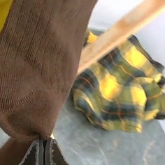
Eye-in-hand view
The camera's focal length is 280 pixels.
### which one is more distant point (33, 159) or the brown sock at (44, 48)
brown sock at (44, 48)

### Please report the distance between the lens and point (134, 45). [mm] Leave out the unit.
761

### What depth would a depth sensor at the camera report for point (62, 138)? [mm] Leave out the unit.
523

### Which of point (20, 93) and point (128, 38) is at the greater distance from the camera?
point (128, 38)

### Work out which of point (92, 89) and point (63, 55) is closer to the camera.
point (63, 55)

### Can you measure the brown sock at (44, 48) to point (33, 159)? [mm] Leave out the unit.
66

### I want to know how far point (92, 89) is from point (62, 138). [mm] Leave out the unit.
131

